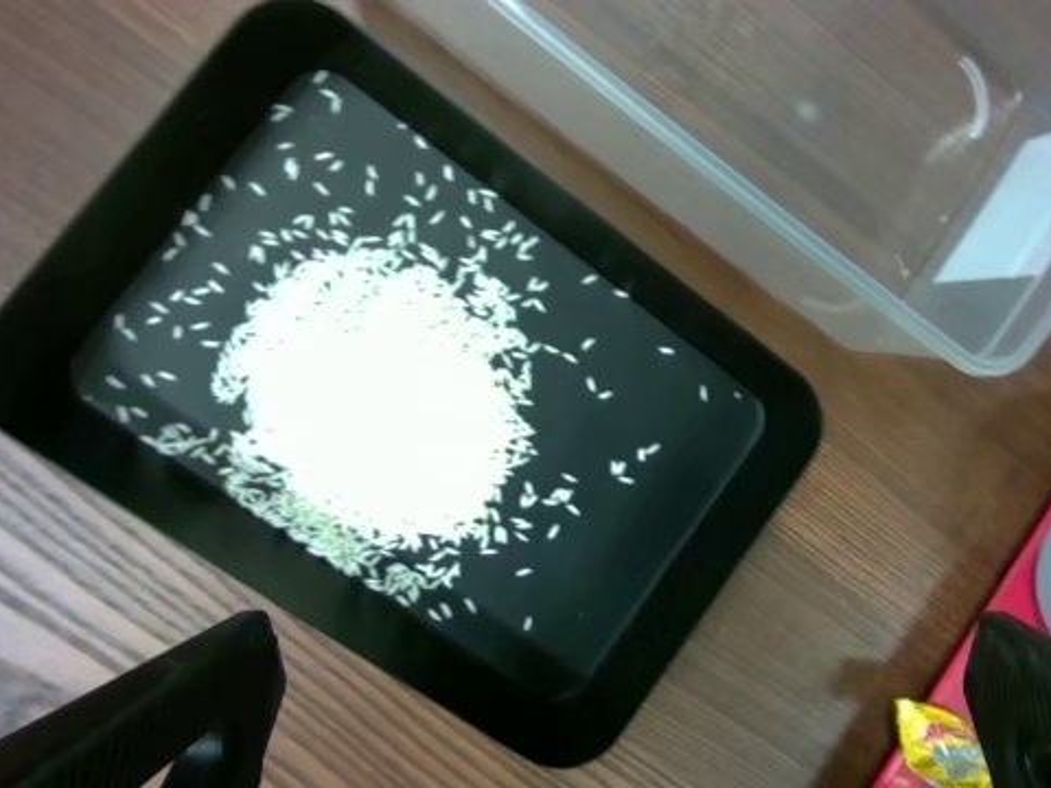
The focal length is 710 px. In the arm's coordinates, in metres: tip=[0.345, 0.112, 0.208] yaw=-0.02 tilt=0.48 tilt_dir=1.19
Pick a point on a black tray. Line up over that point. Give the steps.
Black tray: at (548, 686)
Where the gripper would land: (537, 468)
Offset right in the image ≈ 0.006 m
Offset up in the image ≈ -0.097 m
Image right, in the arm's axes = (cos(yaw), sin(yaw)) = (cos(-0.02), sin(-0.02)) = (1.000, -0.020)
Image up, in the arm's axes = (-sin(yaw), cos(yaw)) = (0.020, 1.000)
Move = offset right · image right + offset up · image up = 0.006 · (1.000, -0.020) + (-0.097) · (0.020, 1.000) = (0.004, -0.097) m
New position = tip + move = (0.345, 0.112) + (0.004, -0.097) = (0.349, 0.015) m
Length of the move = √(0.004² + (-0.097)²) = 0.097 m
Already lined up (within 0.02 m)? 0.097 ≥ 0.02, so no
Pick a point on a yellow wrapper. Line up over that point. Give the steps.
Yellow wrapper: at (942, 751)
Where the gripper would land: (537, 468)
Offset right in the image ≈ 0.194 m
Offset up in the image ≈ -0.138 m
Image right, in the arm's axes = (cos(yaw), sin(yaw)) = (cos(-0.02), sin(-0.02)) = (1.000, -0.020)
Image up, in the arm's axes = (-sin(yaw), cos(yaw)) = (0.020, 1.000)
Move = offset right · image right + offset up · image up = 0.194 · (1.000, -0.020) + (-0.138) · (0.020, 1.000) = (0.191, -0.142) m
New position = tip + move = (0.345, 0.112) + (0.191, -0.142) = (0.536, -0.030) m
Length of the move = √(0.191² + (-0.142)²) = 0.238 m
Already lined up (within 0.02 m)? 0.238 ≥ 0.02, so no
